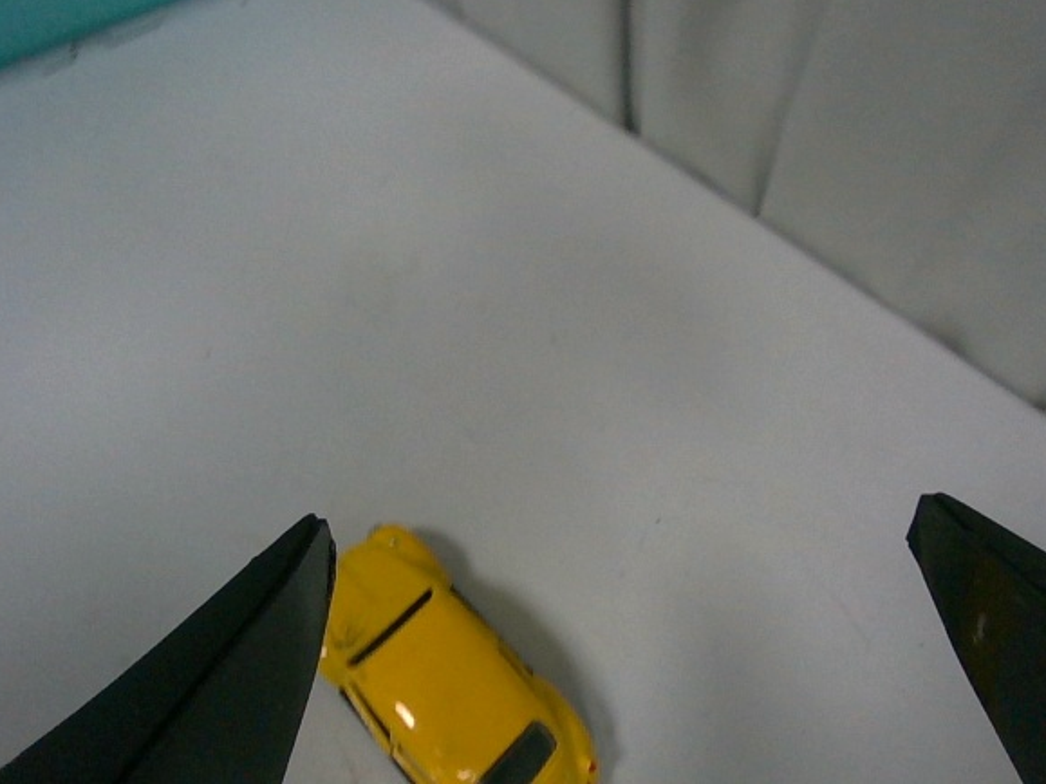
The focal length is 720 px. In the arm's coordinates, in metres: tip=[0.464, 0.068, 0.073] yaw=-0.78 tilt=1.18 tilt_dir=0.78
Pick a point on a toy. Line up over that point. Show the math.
Toy: at (452, 676)
Going straight down, the gripper lands at: (545, 705)
Error right in the image ≈ -0.025 m
Error up in the image ≈ 0.005 m
Image right, in the arm's axes = (cos(yaw), sin(yaw)) = (cos(-0.78), sin(-0.78)) = (0.711, -0.703)
Image up, in the arm's axes = (-sin(yaw), cos(yaw)) = (0.703, 0.711)
Move = error right × image right + error up × image up = -0.025 × (0.711, -0.703) + 0.005 × (0.703, 0.711) = (-0.014, 0.021) m
Goal = tip + move = (0.464, 0.068) + (-0.014, 0.021) = (0.450, 0.089) m
Distance to move = √((-0.014)² + 0.021²) = 0.025 m
Already lined up (within 0.02 m)? 0.025 ≥ 0.02, so no
